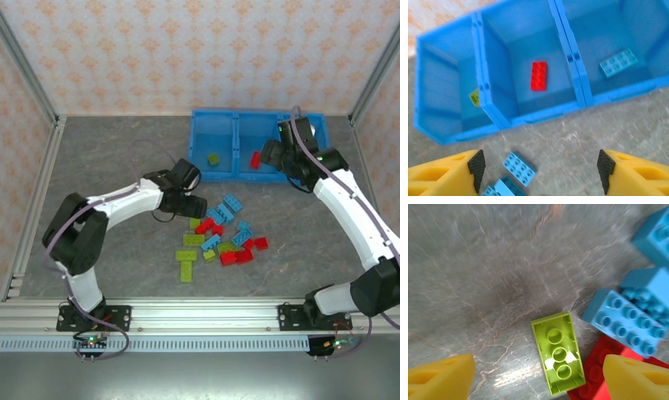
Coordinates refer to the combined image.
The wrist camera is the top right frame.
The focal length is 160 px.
Prompt: Suppose you drive the end effector forward by 8 cm. Would you still come up short of the bin located at [542, 113]?
Options: Yes | No
Response: Yes

